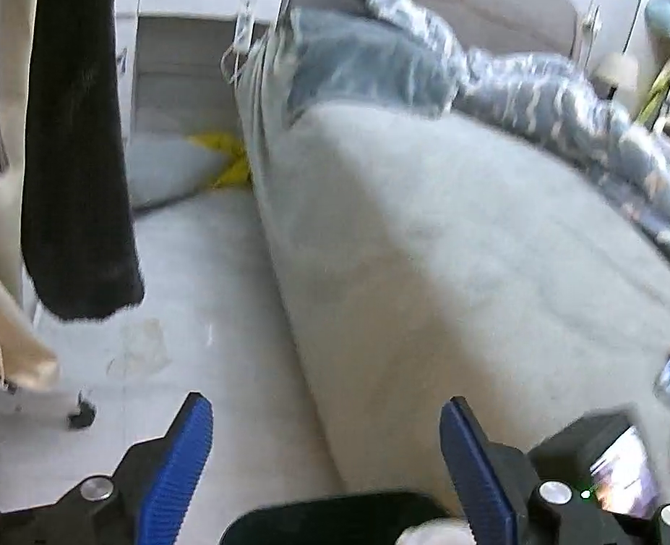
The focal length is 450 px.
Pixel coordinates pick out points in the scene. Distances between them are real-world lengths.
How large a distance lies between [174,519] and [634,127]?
1.118 meters

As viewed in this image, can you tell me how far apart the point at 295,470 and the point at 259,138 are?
82.8 centimetres

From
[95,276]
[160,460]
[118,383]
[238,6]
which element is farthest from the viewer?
[238,6]

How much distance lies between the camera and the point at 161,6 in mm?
1174

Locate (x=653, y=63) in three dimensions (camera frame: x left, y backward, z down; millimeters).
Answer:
(-2134, -2168, -1420)

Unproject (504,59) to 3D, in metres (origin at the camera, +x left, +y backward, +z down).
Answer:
(-0.705, -1.600, -0.885)

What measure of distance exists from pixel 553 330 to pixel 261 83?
1.110m

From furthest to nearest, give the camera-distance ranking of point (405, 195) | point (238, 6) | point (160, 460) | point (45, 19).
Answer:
point (238, 6) → point (405, 195) → point (45, 19) → point (160, 460)

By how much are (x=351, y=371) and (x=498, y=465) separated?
0.491 meters

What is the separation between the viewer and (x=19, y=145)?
0.933ft

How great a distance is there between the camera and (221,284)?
3.323ft

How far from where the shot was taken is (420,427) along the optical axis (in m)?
0.417

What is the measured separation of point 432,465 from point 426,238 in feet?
0.835

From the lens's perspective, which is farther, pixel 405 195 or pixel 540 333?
pixel 405 195

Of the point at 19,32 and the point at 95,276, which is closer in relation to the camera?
the point at 19,32

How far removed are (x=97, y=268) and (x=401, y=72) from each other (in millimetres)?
850

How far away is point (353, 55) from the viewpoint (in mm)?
964

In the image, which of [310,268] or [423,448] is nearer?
[423,448]

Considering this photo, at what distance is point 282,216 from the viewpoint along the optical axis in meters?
0.900

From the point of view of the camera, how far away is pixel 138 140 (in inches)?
55.56

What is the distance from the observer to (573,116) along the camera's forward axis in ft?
3.070

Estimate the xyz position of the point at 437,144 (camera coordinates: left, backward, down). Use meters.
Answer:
(-0.188, -0.778, -0.235)

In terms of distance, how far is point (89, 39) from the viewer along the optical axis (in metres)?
0.312
